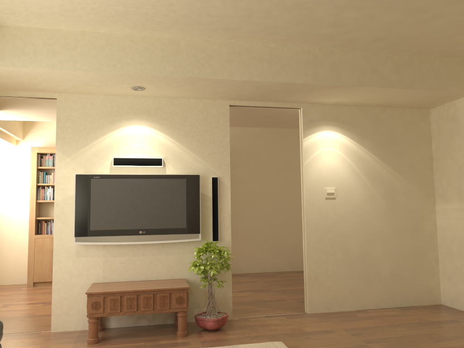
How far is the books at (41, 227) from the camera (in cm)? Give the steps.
Opposite edges: (42, 220), (42, 234)
Real size: about 24.7 cm
Size in pixels = 234 - 220 = 14 px
Focal length: about 400 px
Distance from the camera = focal length * real size / size in pixels = 400 * 24.7 / 14 = 705.7 cm
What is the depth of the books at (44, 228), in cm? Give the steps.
Opposite edges: (44, 220), (43, 234)
Real size: about 25.0 cm
Size in pixels = sqrt((44 - 43)^2 + (234 - 220)^2) = 14 px
Distance from the camera = focal length * real size / size in pixels = 400 * 25.0 / 14 = 714.3 cm
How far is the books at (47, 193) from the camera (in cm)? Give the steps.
Opposite edges: (47, 187), (46, 200)
Real size: about 24.4 cm
Size in pixels = sqrt((47 - 46)^2 + (200 - 187)^2) = 13 px
Distance from the camera = focal length * real size / size in pixels = 400 * 24.4 / 13 = 750.8 cm
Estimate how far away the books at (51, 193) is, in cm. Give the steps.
Opposite edges: (51, 186), (51, 200)
Real size: about 25.3 cm
Size in pixels = 200 - 186 = 14 px
Distance from the camera = focal length * real size / size in pixels = 400 * 25.3 / 14 = 722.9 cm
